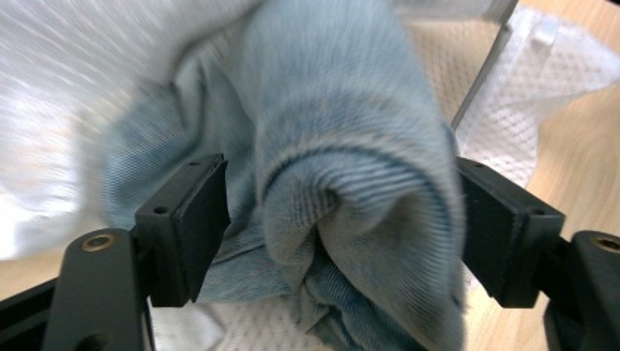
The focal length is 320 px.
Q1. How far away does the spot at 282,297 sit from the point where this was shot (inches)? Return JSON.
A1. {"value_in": 5.5}

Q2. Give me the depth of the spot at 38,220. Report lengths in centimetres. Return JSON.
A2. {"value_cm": 14.1}

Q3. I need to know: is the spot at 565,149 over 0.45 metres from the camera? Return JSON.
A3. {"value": false}

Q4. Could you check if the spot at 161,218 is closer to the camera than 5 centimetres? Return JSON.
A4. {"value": false}

